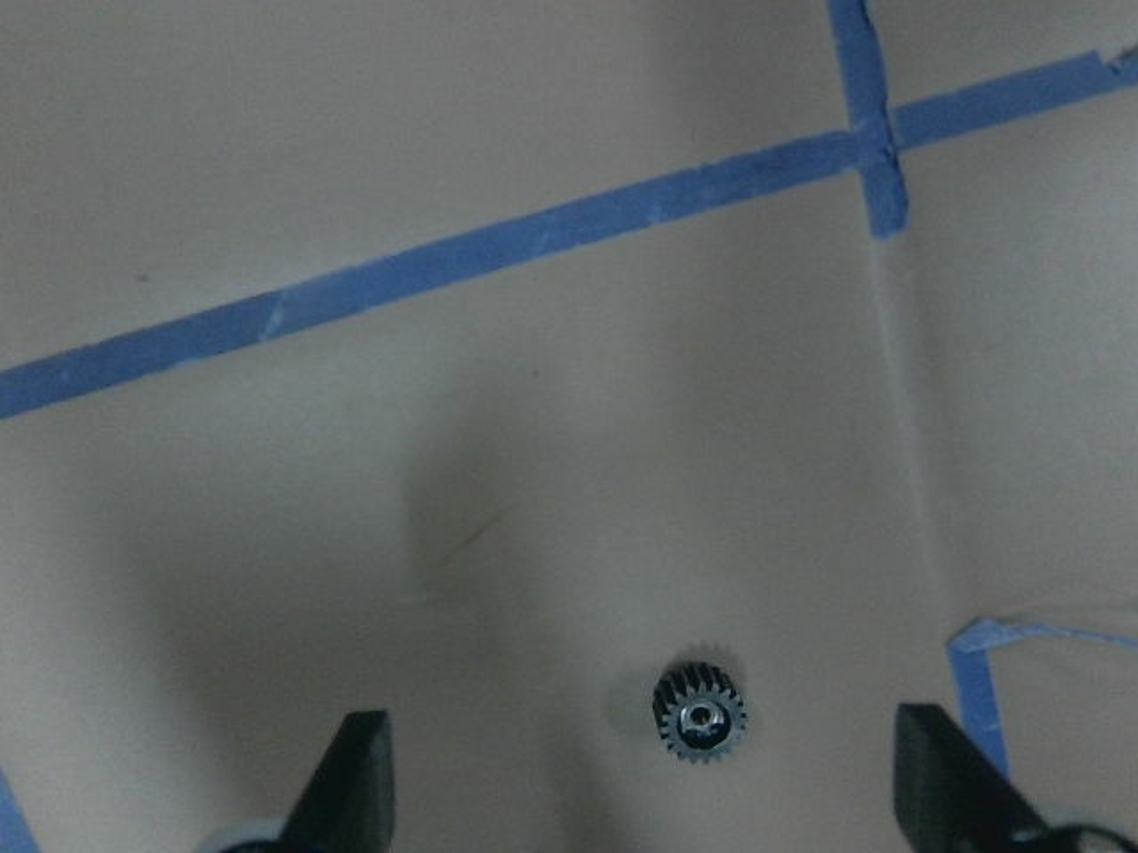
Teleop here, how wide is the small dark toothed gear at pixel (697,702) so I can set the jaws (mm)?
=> 22
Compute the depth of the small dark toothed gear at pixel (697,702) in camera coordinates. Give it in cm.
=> 20.2
